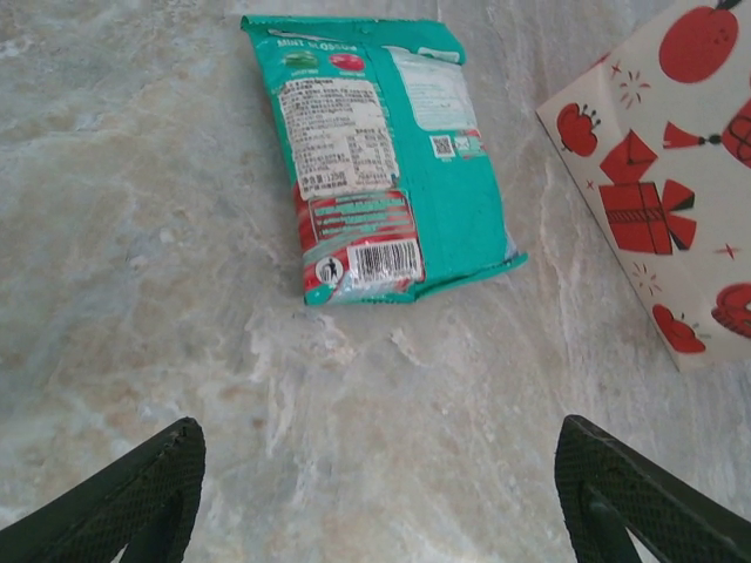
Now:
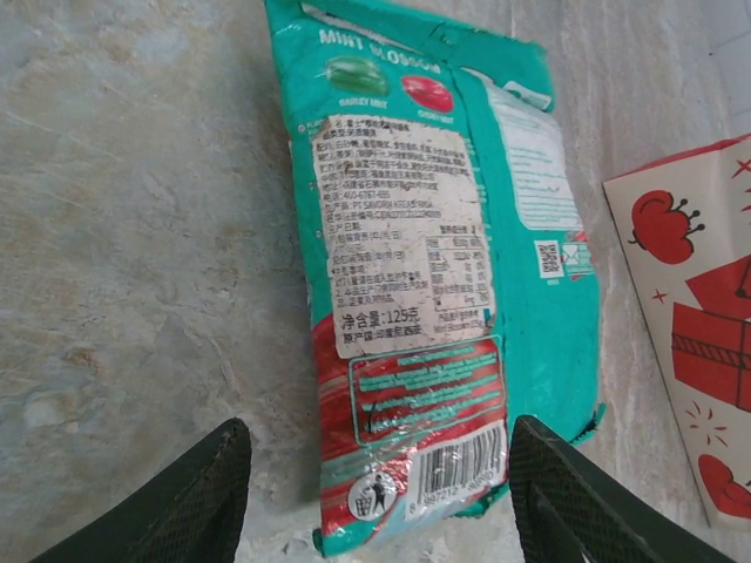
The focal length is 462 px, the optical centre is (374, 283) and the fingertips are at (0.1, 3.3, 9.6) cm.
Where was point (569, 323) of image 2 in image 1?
[466, 185]
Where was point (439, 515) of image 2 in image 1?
[376, 290]
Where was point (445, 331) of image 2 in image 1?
[363, 184]
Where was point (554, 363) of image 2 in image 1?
[455, 209]
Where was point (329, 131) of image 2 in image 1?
[286, 90]
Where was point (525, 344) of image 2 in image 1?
[427, 195]
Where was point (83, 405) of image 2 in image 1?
[183, 234]
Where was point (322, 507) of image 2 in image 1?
[303, 279]
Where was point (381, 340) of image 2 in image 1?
[324, 189]
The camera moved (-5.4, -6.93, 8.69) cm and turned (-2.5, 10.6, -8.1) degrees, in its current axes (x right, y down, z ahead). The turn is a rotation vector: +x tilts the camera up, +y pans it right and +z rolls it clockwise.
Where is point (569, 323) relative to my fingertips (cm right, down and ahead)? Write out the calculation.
Match in image 1: (466, 185)
Lens distortion: small
Without the rotation = (466, 185) rotated by (2.5, -10.6, 8.1) degrees = (394, 174)
Parallax in x = 394 − 569 = -175 px
Pixels from centre = 394 − 374 = 20 px
Depth = (focal length × move right − pixels from centre × move ahead) / parallax = (462 × (-5.4) − 20 × 8.69) / (-175) = (-2494.8 − 173.8) / (-175) = -2668.6 / (-175) = 15.2 cm
Right of the camera = (x − centre x) × depth / focal length = (569 − 374) × 15.2 / 462 = 6.4 cm
Down from the camera = (y − centre y) × depth / focal length = (323 − 283) × 15.2 / 462 = 1.3 cm
From the fingertips = (right, down, depth) − fingertips = (6.4, 1.3, 15.2) − (0.1, 3.3, 9.6) = (6.3, -2.0, 5.6) cm
Is that point where the fingertips would close? no
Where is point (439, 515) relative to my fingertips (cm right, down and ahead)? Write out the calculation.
Match in image 1: (376, 290)
Lens distortion: small
Without the rotation = (376, 290) rotated by (2.5, -10.6, 8.1) degrees = (290, 264)
Parallax in y = 264 − 515 = -251 px
Pixels from centre = 264 − 283 = -19 px
Depth = (focal length × move down − pixels from centre × move ahead) / parallax = (462 × (-6.93) − (-19) × 8.69) / (-251) = (-3201.66 − (-165.11)) / (-251) = -3036.55 / (-251) = 12.1 cm
Right of the camera = (x − centre x) × depth / focal length = (439 − 374) × 12.1 / 462 = 1.7 cm
Down from the camera = (y − centre y) × depth / focal length = (515 − 283) × 12.1 / 462 = 6.1 cm
From the fingertips = (right, down, depth) − fingertips = (1.7, 6.1, 12.1) − (0.1, 3.3, 9.6) = (1.6, 2.8, 2.5) cm
Is that point where the fingertips would close? no
